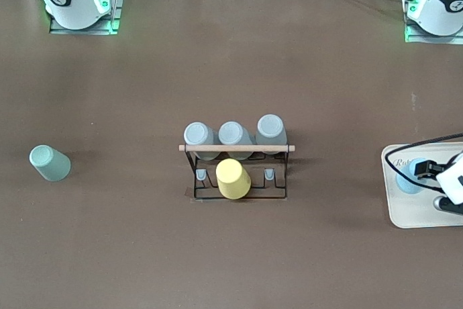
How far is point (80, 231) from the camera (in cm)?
108.0
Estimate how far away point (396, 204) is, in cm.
109.7
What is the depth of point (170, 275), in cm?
104.6
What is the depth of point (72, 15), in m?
1.23
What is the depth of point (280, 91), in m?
1.21
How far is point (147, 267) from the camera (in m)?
1.05
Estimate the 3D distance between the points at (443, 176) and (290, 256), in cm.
41.9
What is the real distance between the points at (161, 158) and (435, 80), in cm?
78.0
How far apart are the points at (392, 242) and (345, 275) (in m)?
0.14
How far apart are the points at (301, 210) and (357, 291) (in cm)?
23.4
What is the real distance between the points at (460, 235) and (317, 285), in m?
0.38
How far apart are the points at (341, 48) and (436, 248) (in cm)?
60.7
